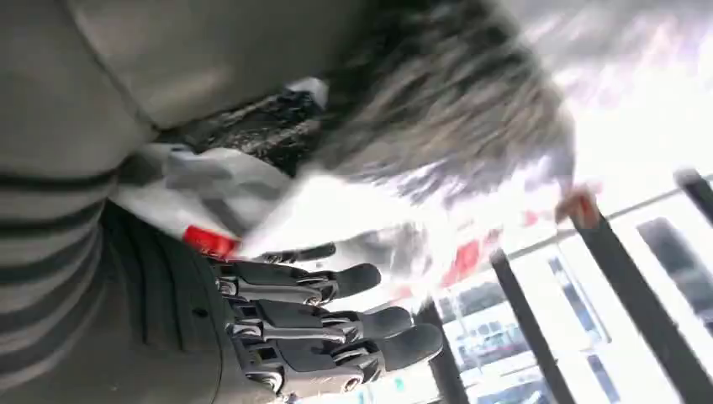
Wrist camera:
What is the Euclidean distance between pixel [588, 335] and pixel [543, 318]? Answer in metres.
0.26
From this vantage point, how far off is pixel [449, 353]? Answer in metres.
2.43
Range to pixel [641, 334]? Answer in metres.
2.09
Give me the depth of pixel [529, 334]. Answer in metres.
2.29
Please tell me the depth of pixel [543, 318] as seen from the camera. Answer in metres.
2.30
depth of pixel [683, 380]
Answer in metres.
1.96
